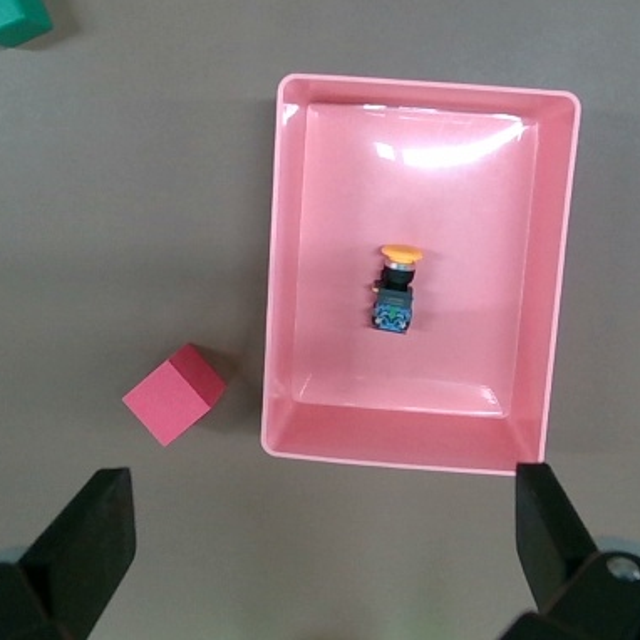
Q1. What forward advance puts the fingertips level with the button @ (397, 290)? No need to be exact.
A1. 17 inches.

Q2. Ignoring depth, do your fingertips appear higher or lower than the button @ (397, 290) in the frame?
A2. Lower.

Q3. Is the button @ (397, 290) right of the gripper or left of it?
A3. Right.

